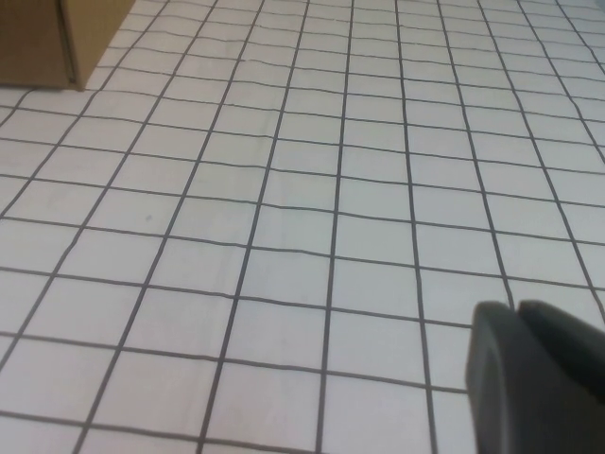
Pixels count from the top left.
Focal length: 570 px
how about the surface at [583, 381], is it farther than 20 cm from the camera
(yes/no)
no

Distance of the surface at [285, 247] from camera < 10 cm? (yes/no)
no

At what distance from the camera does the surface at [464, 239] appear?
33.6 cm

Please report the distance between the lens and the surface at [278, 250].
32.0 cm

which one closer to camera, the surface at [352, 99] or the surface at [464, 304]?
the surface at [464, 304]

How far does the surface at [352, 99] sit from the surface at [278, 250]?
18.7 cm

What distance separates the surface at [464, 239] from the surface at [94, 285]?
20.8 cm

